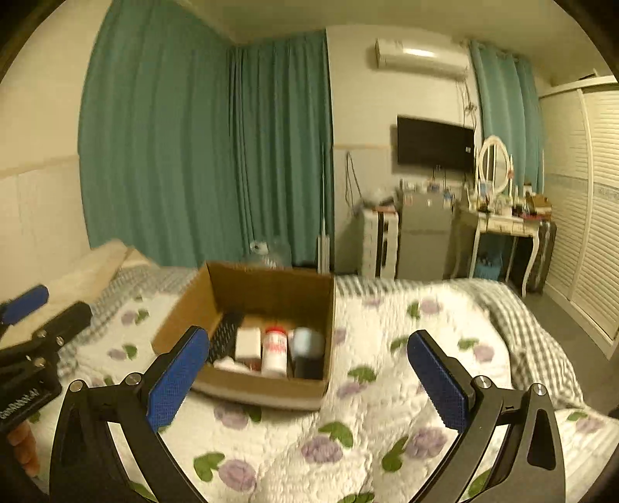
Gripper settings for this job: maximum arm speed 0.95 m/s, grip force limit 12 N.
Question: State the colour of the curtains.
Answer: The curtains are teal green.

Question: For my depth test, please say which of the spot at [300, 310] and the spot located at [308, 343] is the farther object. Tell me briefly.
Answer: Probably the spot at [300, 310].

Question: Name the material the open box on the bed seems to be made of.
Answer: Brown cardboard

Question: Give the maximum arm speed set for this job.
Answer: 0.95 m/s

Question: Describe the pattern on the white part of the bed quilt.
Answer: Purple flowers with green leaves

